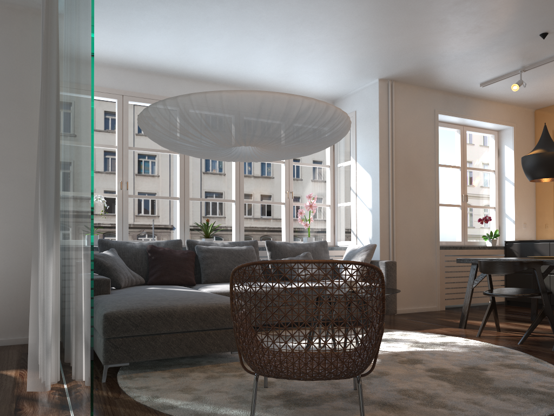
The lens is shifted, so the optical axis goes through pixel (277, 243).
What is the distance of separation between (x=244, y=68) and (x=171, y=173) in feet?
179

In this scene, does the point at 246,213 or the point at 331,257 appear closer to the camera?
the point at 331,257

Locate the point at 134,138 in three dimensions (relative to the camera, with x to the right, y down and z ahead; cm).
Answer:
(-1720, -1273, 5772)

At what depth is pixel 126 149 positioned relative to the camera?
5.26 metres

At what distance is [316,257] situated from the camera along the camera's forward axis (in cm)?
552

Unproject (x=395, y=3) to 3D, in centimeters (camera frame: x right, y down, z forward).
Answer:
(98, -198, 394)

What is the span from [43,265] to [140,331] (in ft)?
2.28

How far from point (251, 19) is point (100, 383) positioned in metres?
3.22

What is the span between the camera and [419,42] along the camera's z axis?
4.68m

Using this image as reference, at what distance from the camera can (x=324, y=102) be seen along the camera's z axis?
2840 millimetres

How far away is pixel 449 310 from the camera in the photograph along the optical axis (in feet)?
19.8

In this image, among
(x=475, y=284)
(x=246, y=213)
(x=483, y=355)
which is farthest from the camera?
(x=246, y=213)

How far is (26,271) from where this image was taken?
3.96 m

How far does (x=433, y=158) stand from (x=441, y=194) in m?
17.5

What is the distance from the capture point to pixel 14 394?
255 centimetres

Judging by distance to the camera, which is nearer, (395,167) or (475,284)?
(475,284)

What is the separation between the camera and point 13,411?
7.42 ft

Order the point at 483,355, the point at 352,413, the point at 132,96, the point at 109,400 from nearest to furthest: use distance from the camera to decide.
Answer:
the point at 352,413
the point at 109,400
the point at 483,355
the point at 132,96

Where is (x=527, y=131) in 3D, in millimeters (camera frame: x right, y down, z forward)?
(3604, -1617, 6876)

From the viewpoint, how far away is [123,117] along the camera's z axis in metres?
5.25

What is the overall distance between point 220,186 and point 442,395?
54256mm

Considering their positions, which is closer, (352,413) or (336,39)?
(352,413)

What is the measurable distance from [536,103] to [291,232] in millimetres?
3885
